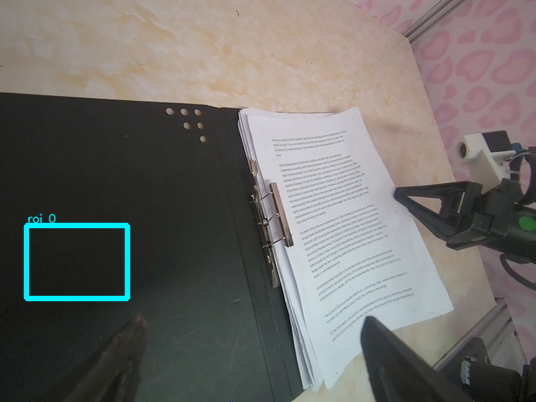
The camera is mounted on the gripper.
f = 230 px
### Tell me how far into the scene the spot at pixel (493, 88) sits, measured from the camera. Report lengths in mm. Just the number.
607

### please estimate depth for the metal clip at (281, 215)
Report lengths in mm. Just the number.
249

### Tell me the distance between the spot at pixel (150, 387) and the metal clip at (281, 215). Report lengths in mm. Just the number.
178

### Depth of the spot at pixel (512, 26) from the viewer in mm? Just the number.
575

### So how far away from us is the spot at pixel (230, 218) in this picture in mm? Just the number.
237

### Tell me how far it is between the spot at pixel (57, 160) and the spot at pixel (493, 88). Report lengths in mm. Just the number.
884

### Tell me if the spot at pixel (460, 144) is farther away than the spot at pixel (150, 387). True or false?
true

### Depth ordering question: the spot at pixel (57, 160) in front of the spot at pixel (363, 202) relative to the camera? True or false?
true

